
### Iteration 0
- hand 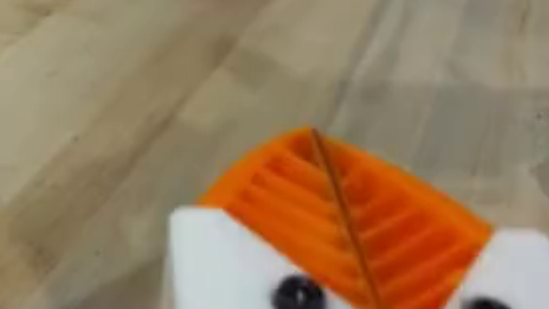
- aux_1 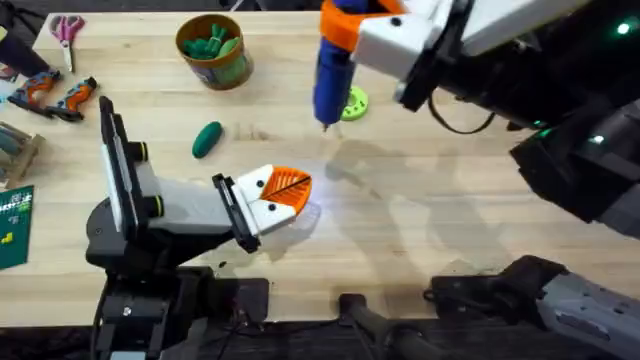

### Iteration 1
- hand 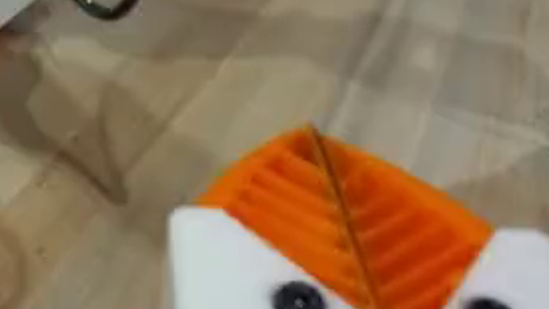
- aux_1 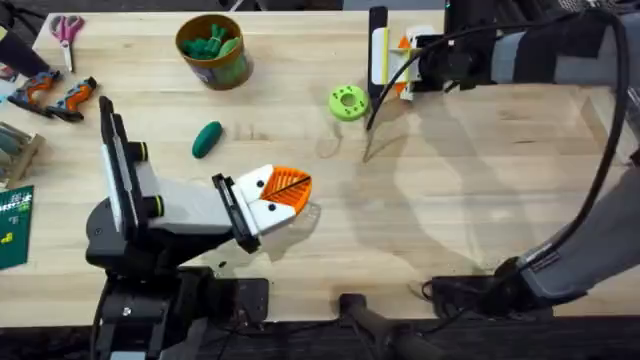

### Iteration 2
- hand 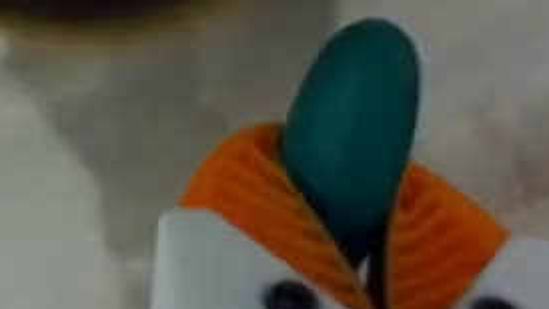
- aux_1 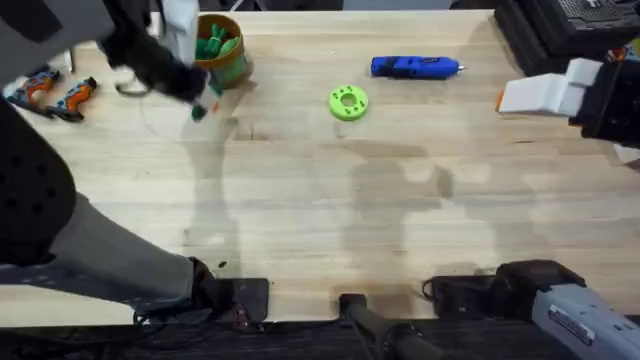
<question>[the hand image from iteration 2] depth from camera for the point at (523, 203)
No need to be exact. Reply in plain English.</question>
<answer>Relative to the camera, the point at (523, 203) sits at a depth of 299 mm.</answer>
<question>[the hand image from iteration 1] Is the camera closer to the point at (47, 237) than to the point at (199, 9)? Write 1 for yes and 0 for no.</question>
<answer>1</answer>
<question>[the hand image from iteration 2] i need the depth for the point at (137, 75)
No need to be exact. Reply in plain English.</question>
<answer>From the lens, the point at (137, 75) is about 257 mm away.</answer>
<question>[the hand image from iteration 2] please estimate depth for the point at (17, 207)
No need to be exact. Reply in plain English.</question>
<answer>The point at (17, 207) has a depth from the camera of 266 mm.</answer>
